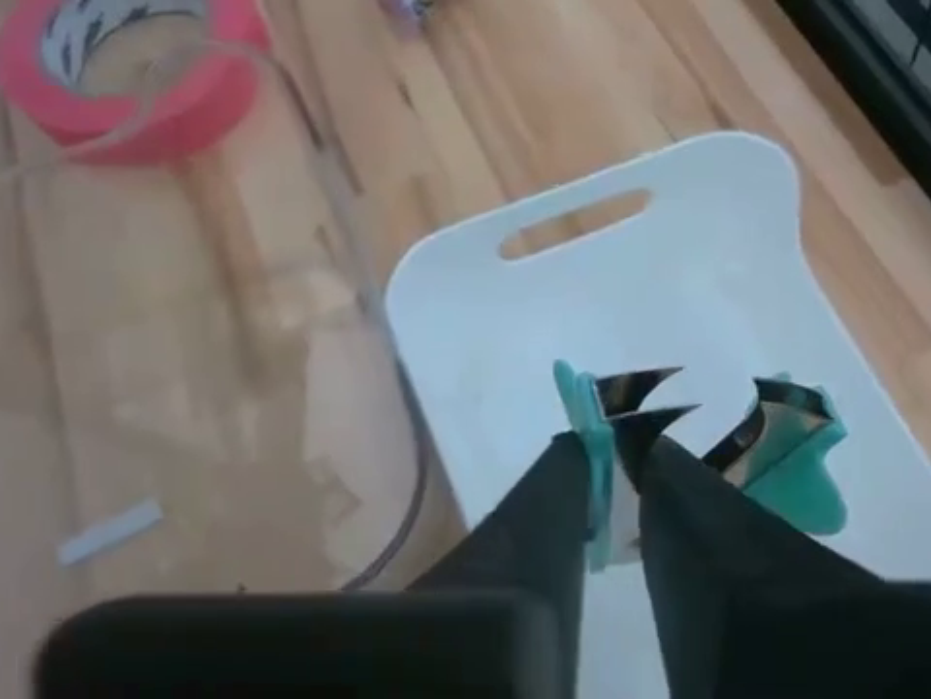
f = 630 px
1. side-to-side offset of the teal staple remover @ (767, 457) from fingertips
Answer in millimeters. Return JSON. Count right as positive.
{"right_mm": 31}
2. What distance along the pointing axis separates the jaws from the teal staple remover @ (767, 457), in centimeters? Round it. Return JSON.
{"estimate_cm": 1}
